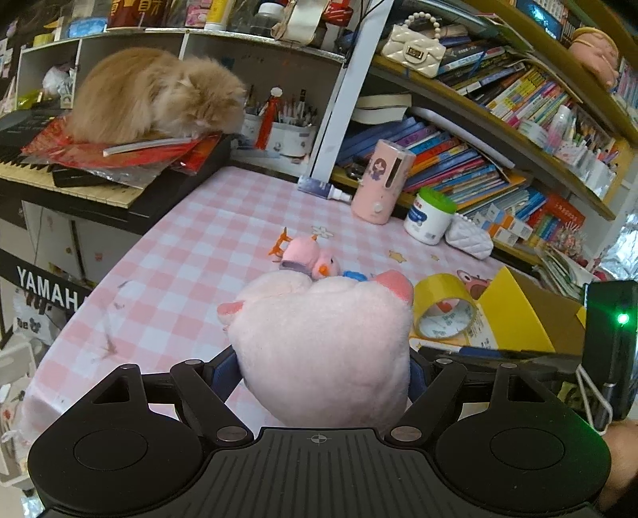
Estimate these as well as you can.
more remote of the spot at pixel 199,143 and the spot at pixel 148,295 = The spot at pixel 199,143.
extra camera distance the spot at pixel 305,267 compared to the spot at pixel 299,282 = 22.7 centimetres.
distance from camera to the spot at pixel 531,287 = 37.9 centimetres.
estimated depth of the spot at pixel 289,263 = 34.9 centimetres.
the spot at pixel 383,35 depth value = 46.8 centimetres.
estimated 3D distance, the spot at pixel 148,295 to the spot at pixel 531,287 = 52.2 centimetres.
